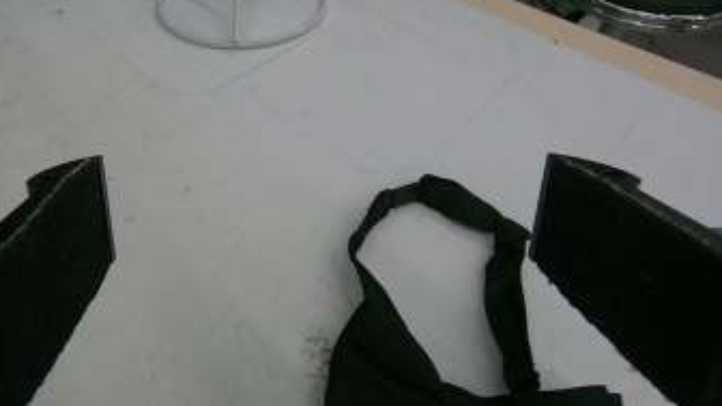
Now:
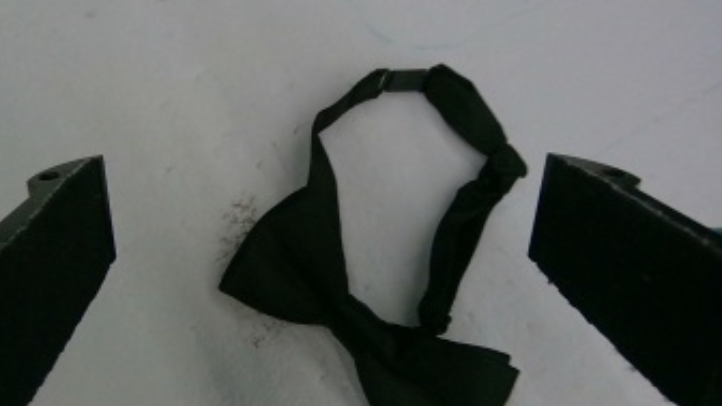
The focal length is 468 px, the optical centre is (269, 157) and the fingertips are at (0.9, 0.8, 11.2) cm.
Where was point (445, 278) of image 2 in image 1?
[516, 342]
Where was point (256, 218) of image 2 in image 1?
[331, 345]
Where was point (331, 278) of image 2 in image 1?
[421, 370]
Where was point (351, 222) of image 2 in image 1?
[412, 322]
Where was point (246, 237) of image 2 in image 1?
[329, 365]
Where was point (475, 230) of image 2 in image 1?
[518, 295]
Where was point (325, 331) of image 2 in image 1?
out of view
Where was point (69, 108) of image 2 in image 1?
[134, 300]
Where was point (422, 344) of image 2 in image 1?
[527, 401]
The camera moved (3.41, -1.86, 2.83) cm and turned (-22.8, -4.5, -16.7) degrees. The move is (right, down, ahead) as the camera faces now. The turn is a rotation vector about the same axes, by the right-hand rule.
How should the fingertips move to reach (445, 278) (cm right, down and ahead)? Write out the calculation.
Match in image 1: (516, 342)
Lens distortion: small
Without the rotation = (516, 342) rotated by (22.8, 4.5, 16.7) degrees = (503, 216)
Shift in y = 216 - 278 = -62 px
Pixels from centre = 216 - 157 = 59 px
Depth = (focal length × move down - pixels from centre × move ahead) / shift = (468 × (-1.86) - 59 × 2.83) / (-62) = (-870.48 - 166.97) / (-62) = -1037.45 / (-62) = 16.7 cm
Right of the camera = (x - centre x) × depth / focal length = (445 - 269) × 16.7 / 468 = 6.3 cm
Down from the camera = (y - centre y) × depth / focal length = (278 - 157) × 16.7 / 468 = 4.3 cm
Offset = (right, down, depth) - fingertips = (6.3, 4.3, 16.7) - (0.9, 0.8, 11.2) = (5.4, 3.5, 5.5) cm
Between the fingers? no
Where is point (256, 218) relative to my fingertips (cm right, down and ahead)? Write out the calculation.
Match in image 1: (331, 345)
Lens distortion: small
Without the rotation = (331, 345) rotated by (22.8, 4.5, 16.7) degrees = (335, 167)
Shift in x = 335 - 256 = 79 px
Pixels from centre = 335 - 269 = 66 px
Depth = (focal length × move right - pixels from centre × move ahead) / shift = (468 × 3.41 - 66 × 2.83) / 79 = (1595.88 - 186.78) / 79 = 1409.1 / 79 = 17.8 cm
Right of the camera = (x - centre x) × depth / focal length = (256 - 269) × 17.8 / 468 = -0.5 cm
Down from the camera = (y - centre y) × depth / focal length = (218 - 157) × 17.8 / 468 = 2.3 cm
Offset = (right, down, depth) - fingertips = (-0.5, 2.3, 17.8) - (0.9, 0.8, 11.2) = (-1.4, 1.5, 6.6) cm
Between the fingers? no
